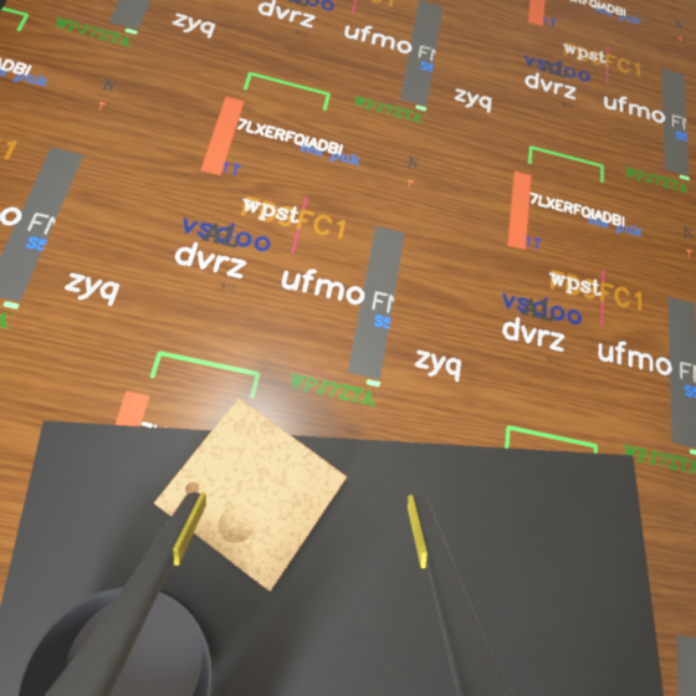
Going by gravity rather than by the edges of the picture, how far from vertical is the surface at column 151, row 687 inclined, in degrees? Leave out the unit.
90
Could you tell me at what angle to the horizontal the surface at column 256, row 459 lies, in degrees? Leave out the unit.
0
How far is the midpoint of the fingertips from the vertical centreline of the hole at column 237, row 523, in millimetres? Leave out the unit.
45
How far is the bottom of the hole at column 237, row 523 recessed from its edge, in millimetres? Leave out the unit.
3
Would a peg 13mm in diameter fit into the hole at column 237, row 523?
yes
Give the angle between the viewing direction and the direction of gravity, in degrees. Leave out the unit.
18
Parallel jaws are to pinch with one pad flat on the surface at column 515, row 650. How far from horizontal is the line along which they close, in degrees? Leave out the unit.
90
